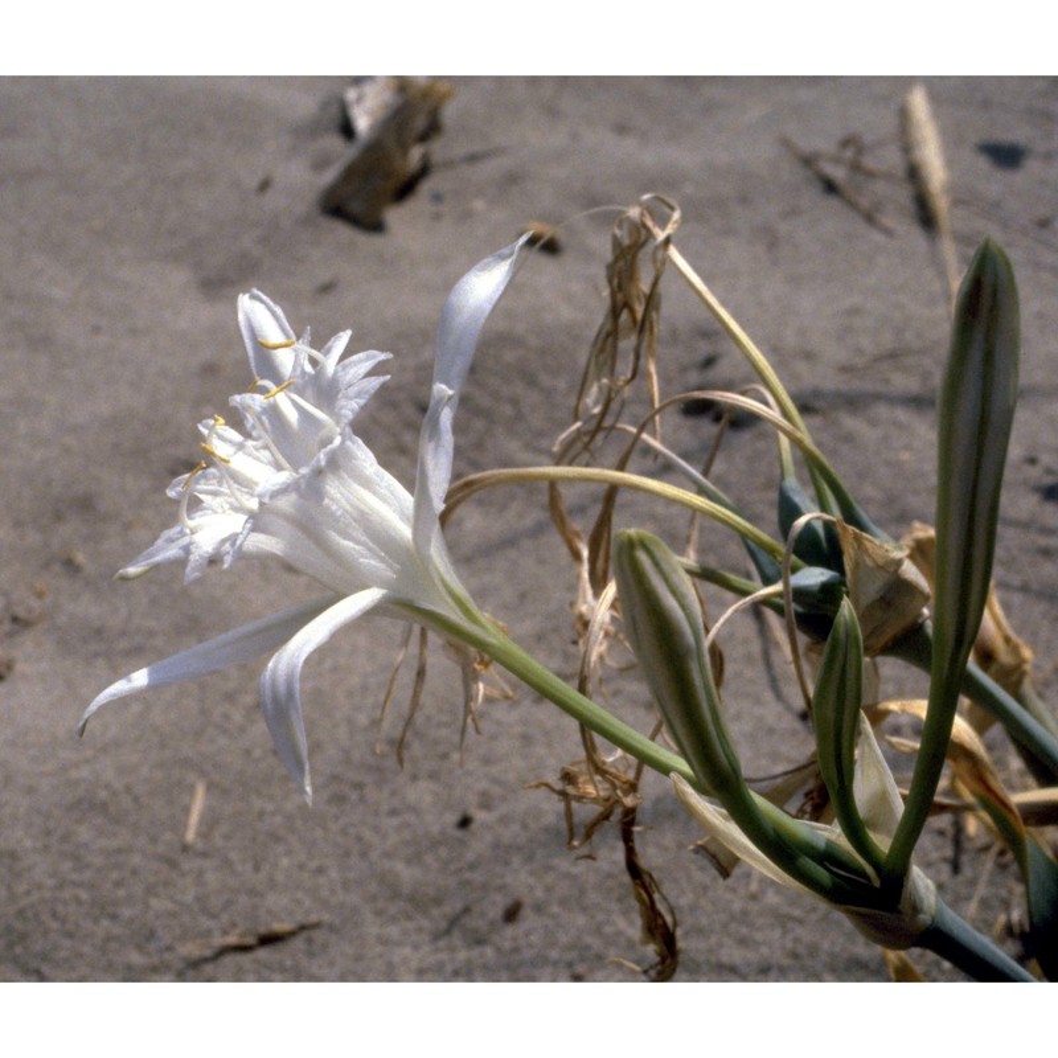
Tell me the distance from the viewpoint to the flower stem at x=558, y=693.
0.355 meters.
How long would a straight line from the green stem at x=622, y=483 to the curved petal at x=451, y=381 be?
About 0.049 meters apart.
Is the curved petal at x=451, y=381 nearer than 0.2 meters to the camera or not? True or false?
False.
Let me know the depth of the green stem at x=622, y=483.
It's about 0.406 meters away.
